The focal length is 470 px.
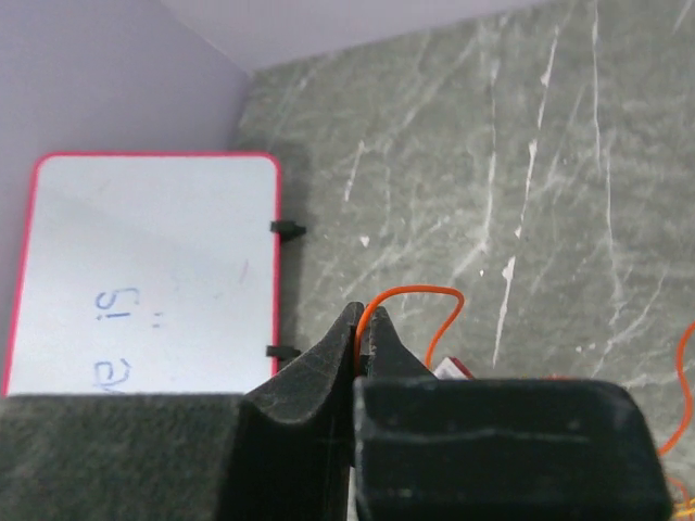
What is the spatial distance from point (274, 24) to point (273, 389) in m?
0.679

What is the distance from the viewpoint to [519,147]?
44.5cm

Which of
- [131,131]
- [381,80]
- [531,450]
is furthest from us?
[131,131]

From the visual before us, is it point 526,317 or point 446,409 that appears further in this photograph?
point 526,317

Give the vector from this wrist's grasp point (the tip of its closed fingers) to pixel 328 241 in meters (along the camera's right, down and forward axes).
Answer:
(-0.029, -0.041, 0.432)

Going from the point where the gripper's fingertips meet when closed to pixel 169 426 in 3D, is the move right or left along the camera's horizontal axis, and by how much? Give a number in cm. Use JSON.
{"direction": "left", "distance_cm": 1.9}

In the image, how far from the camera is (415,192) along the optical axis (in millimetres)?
514

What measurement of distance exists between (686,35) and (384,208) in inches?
12.67

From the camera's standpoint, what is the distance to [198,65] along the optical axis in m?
0.759

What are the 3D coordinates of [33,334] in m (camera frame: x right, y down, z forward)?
(-0.357, 0.085, 0.563)

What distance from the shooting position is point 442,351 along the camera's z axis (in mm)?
447

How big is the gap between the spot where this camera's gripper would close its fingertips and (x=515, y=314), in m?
0.298

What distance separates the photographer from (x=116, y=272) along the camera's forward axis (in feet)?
1.901

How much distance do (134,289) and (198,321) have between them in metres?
0.086

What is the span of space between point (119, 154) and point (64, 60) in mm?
144

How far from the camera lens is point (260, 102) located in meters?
0.758

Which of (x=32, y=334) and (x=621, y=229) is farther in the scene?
(x=32, y=334)

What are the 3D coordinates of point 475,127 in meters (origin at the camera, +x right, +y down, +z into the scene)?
(0.134, -0.140, 0.484)

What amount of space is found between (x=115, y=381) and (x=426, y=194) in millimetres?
406

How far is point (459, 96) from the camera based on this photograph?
50.7 centimetres

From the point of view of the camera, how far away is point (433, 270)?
475 millimetres

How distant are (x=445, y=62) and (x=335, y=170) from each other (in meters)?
0.186

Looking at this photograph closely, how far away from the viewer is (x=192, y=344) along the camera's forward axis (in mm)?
560

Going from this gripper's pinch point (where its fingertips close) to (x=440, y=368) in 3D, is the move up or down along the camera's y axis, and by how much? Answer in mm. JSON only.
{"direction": "down", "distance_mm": 81}

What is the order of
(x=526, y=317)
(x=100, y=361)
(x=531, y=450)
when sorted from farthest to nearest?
(x=100, y=361), (x=526, y=317), (x=531, y=450)

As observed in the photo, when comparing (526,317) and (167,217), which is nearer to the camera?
(526,317)

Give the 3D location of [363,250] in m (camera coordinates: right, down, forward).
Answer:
(0.019, -0.012, 0.543)
